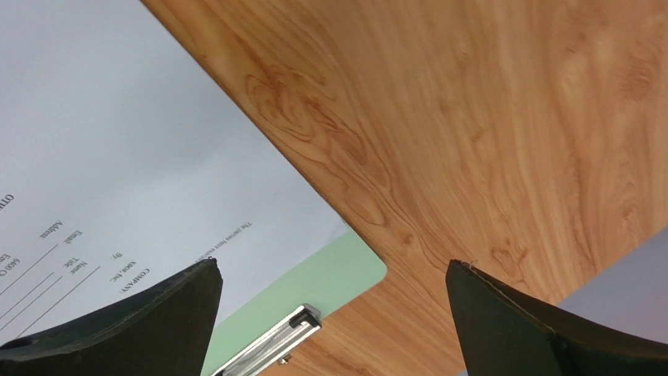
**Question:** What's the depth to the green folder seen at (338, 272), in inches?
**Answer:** 10.7 inches

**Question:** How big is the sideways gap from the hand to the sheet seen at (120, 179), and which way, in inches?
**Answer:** 3.8 inches to the left

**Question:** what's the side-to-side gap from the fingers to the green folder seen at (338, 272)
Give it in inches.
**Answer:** 0.1 inches to the right

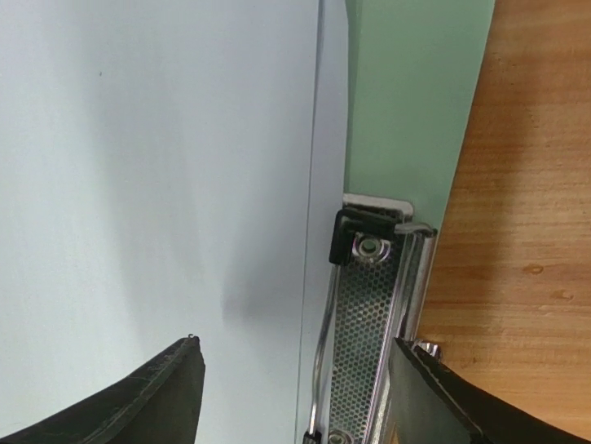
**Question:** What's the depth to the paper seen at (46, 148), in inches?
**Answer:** 5.9 inches

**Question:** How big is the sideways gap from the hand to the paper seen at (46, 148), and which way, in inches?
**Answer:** 2.8 inches to the left

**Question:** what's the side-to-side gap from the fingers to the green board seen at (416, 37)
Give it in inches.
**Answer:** 1.1 inches to the right

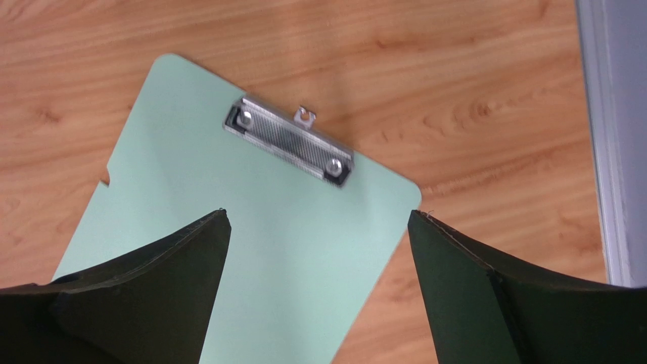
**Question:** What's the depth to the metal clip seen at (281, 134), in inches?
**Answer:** 9.4 inches

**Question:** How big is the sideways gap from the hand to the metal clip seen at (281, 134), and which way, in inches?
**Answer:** 1.1 inches to the left

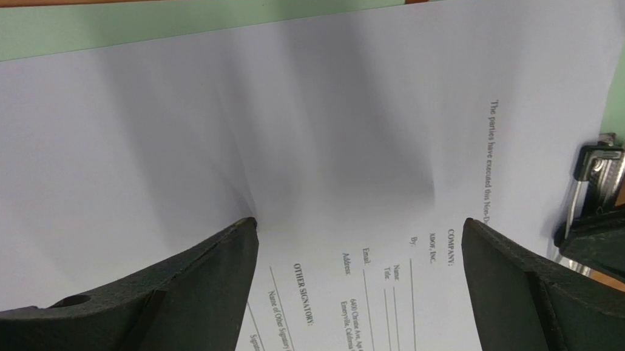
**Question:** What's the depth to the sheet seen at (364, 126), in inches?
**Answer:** 5.8 inches

